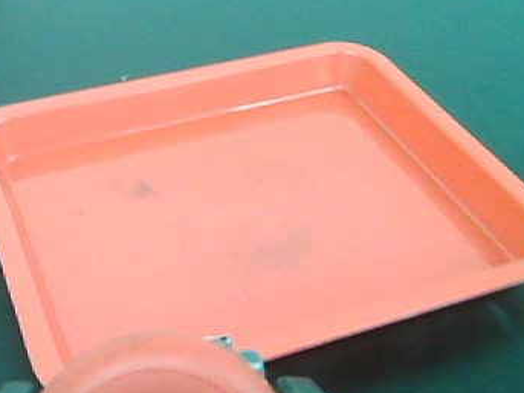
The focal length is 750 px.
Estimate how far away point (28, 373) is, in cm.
42.0
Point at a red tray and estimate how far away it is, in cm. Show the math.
Pixel: (287, 201)
Edge pixels: (0, 259), (499, 160)
Size in the image = sqrt((499 - 0)^2 + (259 - 160)^2) = 509 px
Physical size ≈ 33.1 cm
Depth = focal length * physical size / size in the image = 750 * 33.1 / 509 = 48.8 cm
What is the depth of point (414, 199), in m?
0.523
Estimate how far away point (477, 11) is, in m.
0.720
